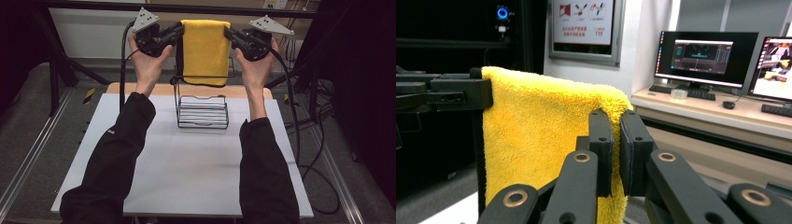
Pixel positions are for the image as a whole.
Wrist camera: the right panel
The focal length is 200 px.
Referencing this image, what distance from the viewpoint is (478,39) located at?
1272 mm

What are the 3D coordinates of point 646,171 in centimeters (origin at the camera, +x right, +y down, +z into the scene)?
(2.0, 2.2, 7.5)

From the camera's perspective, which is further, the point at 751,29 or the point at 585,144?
the point at 751,29

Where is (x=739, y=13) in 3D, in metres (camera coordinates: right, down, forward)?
(1.043, -0.700, 1.434)

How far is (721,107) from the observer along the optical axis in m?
1.167

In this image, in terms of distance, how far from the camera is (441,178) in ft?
4.925

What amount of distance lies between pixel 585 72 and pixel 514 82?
1.375 m

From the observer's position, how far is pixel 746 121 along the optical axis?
1025 mm

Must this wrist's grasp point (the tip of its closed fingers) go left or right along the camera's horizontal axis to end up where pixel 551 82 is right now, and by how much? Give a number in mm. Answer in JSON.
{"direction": "left", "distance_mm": 38}

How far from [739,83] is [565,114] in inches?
62.06

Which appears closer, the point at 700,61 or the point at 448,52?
the point at 448,52

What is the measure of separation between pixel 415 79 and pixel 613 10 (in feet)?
4.239

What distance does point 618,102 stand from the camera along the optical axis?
10.6cm

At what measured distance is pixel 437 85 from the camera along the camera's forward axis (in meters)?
0.148

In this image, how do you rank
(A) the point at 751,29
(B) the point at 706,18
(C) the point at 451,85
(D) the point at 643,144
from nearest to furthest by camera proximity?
1. (D) the point at 643,144
2. (C) the point at 451,85
3. (A) the point at 751,29
4. (B) the point at 706,18

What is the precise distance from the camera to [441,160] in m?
1.471

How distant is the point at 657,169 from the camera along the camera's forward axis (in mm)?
64

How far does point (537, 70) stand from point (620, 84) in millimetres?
635

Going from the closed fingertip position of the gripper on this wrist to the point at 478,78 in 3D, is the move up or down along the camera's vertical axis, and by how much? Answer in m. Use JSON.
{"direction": "up", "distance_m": 0.033}

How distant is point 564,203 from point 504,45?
4.968 ft

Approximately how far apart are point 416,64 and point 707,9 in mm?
1948

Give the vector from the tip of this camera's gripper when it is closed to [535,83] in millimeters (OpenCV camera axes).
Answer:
(-51, -27, 34)

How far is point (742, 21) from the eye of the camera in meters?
1.439

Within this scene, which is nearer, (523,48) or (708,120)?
(708,120)

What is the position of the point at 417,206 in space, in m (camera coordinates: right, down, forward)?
(-1.155, 0.625, 1.328)

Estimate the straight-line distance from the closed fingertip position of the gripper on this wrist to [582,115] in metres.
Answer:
0.023

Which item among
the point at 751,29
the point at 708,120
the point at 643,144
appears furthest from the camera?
the point at 751,29
